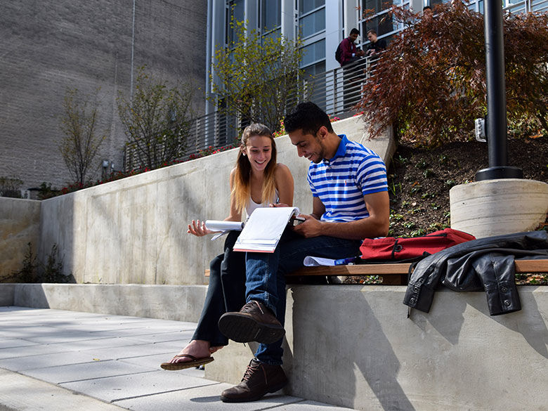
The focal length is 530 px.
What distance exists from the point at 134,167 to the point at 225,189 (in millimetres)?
7521

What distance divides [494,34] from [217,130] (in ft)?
31.3

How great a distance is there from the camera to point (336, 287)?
8.55 ft

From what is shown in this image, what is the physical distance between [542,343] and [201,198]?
6.92m

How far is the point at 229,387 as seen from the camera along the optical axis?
2949 millimetres

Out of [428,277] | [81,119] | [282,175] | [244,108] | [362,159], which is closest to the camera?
[428,277]

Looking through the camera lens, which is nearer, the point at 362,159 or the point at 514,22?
the point at 362,159

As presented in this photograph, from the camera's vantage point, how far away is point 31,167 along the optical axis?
1956 cm

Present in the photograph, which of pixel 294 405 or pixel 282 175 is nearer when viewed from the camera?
pixel 294 405

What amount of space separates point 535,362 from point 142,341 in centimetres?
385

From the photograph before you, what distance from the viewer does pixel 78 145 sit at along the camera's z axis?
51.8ft

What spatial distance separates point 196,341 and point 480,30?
16.0 feet

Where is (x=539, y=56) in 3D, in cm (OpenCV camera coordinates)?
(285, -160, 569)

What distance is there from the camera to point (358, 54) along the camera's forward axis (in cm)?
1152

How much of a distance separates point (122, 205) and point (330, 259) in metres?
7.82

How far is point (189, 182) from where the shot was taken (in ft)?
28.6

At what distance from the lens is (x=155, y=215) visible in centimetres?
925

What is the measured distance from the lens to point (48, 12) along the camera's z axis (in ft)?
66.5

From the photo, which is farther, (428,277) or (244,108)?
(244,108)

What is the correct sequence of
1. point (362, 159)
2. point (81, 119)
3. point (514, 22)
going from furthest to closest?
point (81, 119) → point (514, 22) → point (362, 159)

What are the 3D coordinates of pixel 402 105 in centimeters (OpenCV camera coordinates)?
(144, -113, 595)

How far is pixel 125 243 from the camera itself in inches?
385

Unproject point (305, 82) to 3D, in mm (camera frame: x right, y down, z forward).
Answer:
(734, -2888, 12438)
